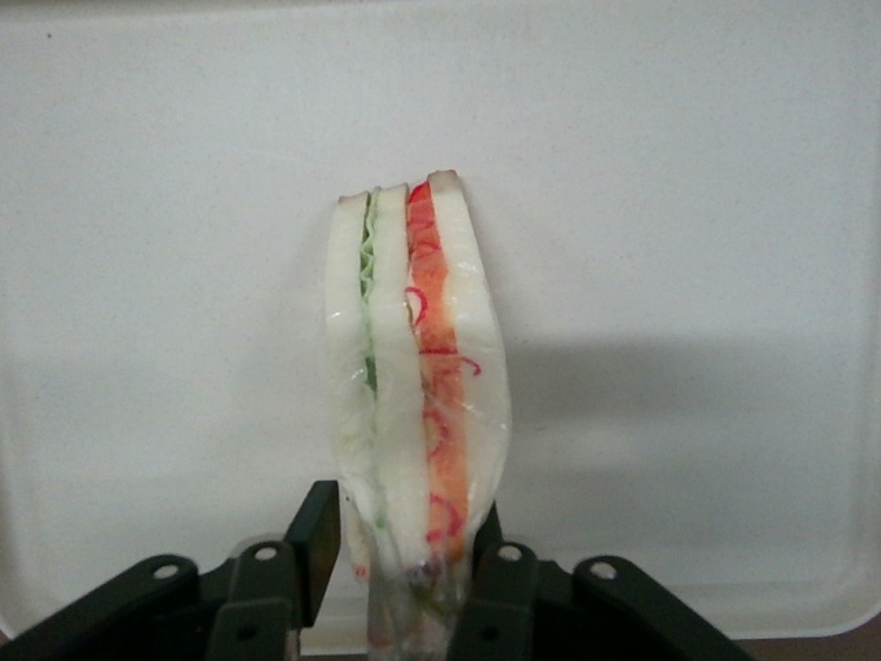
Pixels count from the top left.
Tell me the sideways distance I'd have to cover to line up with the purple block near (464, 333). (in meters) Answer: No purple block visible.
